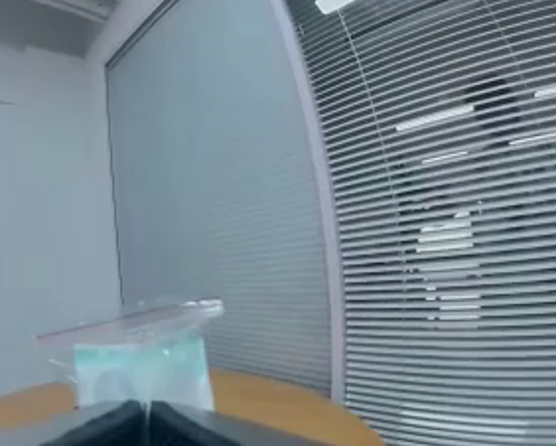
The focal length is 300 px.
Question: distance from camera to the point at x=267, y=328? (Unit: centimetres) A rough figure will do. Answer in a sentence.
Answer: Seen from the camera, the point at x=267, y=328 lies at a depth of 99 cm.

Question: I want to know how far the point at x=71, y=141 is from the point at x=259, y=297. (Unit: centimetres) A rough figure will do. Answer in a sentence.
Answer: distance from the point at x=71, y=141 to the point at x=259, y=297 is roughly 158 cm

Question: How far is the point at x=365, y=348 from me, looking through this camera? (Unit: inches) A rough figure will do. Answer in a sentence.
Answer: The depth of the point at x=365, y=348 is 33 in.

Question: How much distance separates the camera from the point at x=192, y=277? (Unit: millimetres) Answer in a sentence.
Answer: The estimated depth of the point at x=192, y=277 from the camera is 1165 mm.

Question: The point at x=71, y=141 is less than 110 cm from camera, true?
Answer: Nope

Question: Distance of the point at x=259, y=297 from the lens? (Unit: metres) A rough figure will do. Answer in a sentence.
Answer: Seen from the camera, the point at x=259, y=297 lies at a depth of 1.01 m.

